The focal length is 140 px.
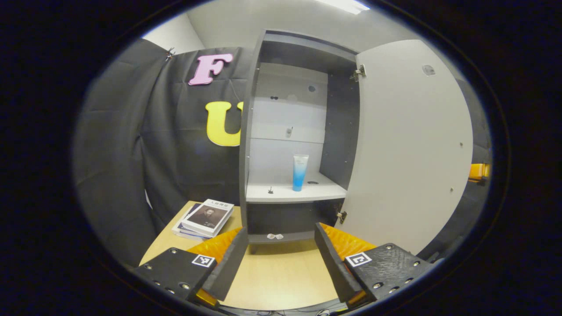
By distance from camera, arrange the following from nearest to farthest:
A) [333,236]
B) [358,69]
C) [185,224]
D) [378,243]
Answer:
[333,236] < [378,243] < [358,69] < [185,224]

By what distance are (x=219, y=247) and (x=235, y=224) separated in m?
0.74

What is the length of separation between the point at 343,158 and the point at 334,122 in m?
0.21

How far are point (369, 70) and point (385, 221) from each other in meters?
0.54

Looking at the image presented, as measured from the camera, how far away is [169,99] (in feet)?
2.29

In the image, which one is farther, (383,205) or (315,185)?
(315,185)

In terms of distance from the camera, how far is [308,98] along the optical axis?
0.68 meters

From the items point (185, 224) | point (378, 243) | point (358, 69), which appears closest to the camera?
point (378, 243)

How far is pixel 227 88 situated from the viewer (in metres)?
0.85

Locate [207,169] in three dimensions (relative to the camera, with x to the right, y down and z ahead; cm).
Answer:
(-51.2, 8.3, 89.1)

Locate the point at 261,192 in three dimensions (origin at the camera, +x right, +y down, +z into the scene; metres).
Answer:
(-0.067, 0.131, 0.477)

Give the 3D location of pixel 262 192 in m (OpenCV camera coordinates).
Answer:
(-0.061, 0.131, 0.479)

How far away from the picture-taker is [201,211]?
63.1 cm

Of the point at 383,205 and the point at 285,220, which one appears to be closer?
the point at 383,205

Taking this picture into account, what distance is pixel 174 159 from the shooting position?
2.599ft

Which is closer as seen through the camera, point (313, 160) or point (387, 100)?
point (387, 100)

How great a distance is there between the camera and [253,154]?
69.9cm

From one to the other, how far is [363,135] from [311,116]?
359 millimetres

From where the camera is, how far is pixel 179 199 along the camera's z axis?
33.20 inches

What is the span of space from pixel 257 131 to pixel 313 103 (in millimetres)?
344

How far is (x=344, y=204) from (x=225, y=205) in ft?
2.12

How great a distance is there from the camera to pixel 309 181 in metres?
0.61

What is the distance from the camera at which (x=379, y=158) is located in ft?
1.09
